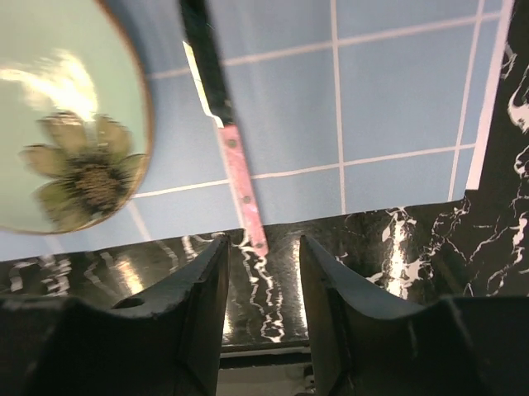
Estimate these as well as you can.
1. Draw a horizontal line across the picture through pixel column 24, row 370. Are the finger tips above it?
Yes.
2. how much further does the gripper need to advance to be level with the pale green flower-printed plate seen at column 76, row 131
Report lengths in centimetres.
Roughly 9.2 cm.
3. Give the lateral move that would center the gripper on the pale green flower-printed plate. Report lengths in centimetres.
Left 12.5 cm.
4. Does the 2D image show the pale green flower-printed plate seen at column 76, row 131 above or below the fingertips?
Above.
